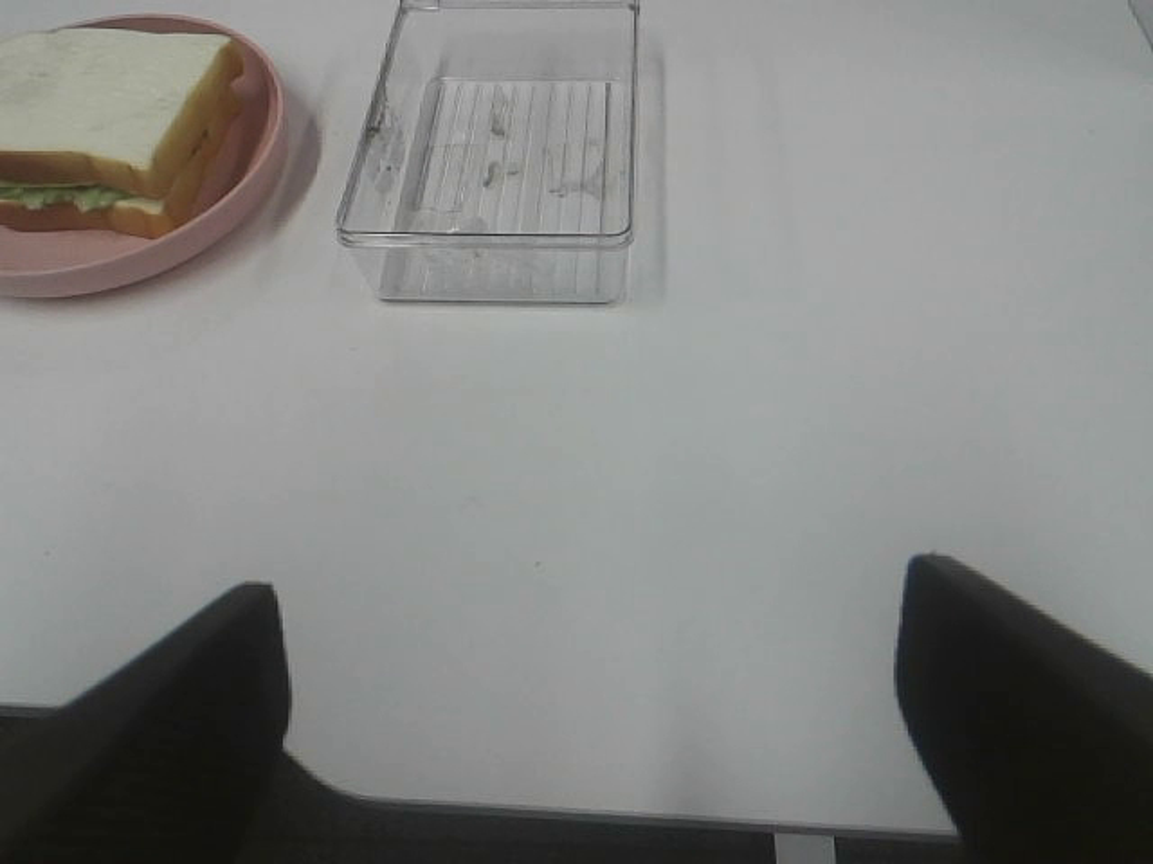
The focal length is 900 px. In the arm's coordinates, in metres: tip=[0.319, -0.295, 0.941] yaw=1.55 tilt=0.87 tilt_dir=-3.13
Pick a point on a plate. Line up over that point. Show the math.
Plate: at (42, 261)
Spot straight below the gripper: (587, 794)
Error right in the picture ≈ -0.266 m
Error up in the picture ≈ 0.249 m
Picture right, in the arm's axes = (cos(yaw), sin(yaw)) = (cos(1.55), sin(1.55)) = (0.021, 1.000)
Picture up, in the arm's axes = (-sin(yaw), cos(yaw)) = (-1.000, 0.021)
Move = error right * picture right + error up * picture up = -0.266 * (0.021, 1.000) + 0.249 * (-1.000, 0.021) = (-0.255, -0.261) m
Target = tip + move = (0.319, -0.295) + (-0.255, -0.261) = (0.064, -0.556) m
Length of the move = sqrt((-0.255)^2 + (-0.261)^2) = 0.365 m
Already lined up (within 0.02 m)? 0.365 >= 0.02, so no
